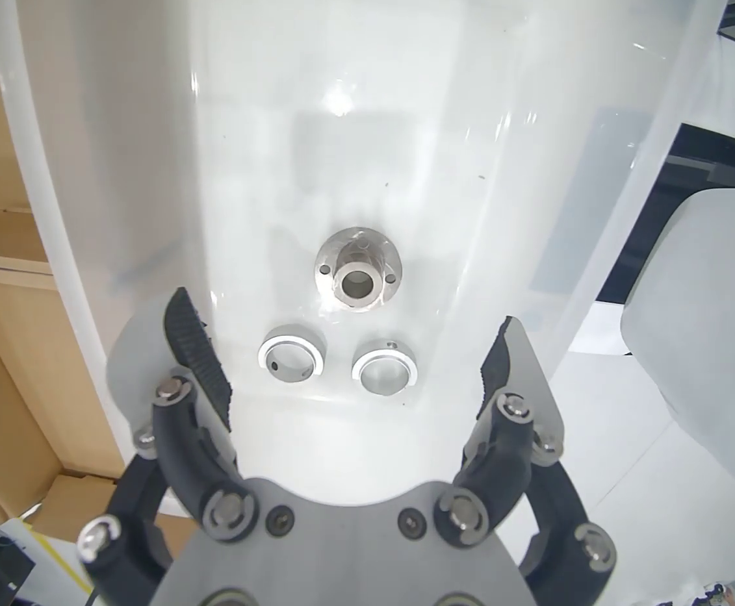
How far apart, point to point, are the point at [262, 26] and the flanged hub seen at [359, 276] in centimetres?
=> 13.7
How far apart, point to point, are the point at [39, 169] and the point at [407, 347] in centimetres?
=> 21.7
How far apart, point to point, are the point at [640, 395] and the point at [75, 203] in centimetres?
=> 164.8
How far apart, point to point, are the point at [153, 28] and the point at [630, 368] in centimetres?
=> 149.0
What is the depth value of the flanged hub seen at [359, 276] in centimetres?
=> 19.1
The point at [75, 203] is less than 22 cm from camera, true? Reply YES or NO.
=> YES
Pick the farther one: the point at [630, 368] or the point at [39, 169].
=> point at [630, 368]
